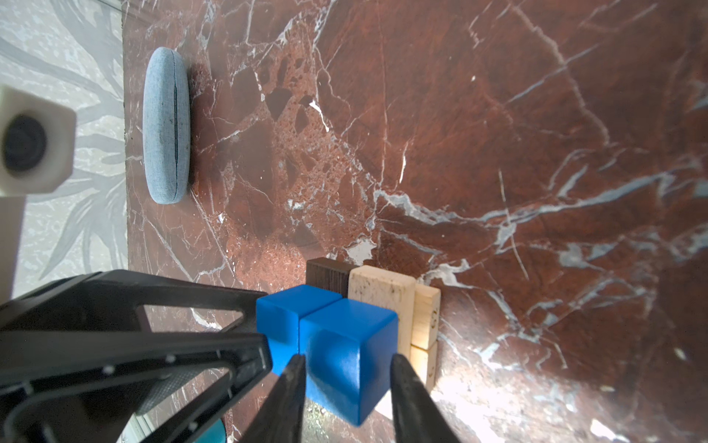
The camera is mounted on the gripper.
The additional distance from the camera to point column 269, row 136, beyond point column 350, row 72, is 51 millimeters.
The additional distance from the camera to point column 528, row 344, beyond point column 282, row 375, is 24 millimeters.
The additional distance from the camera to point column 194, row 227, beyond point column 573, row 61, is 205 millimeters.
